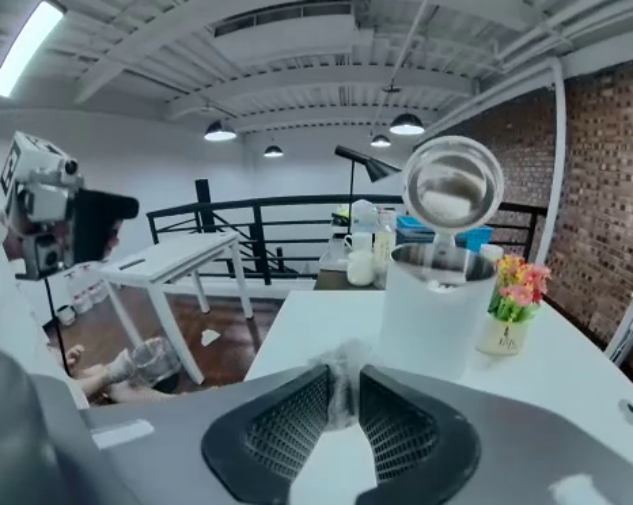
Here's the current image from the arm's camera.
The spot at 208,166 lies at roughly 4.73 m from the camera.
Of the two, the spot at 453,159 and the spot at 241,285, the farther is the spot at 241,285.
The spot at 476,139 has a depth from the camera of 2.66 m.
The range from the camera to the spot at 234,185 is 5.70 m.
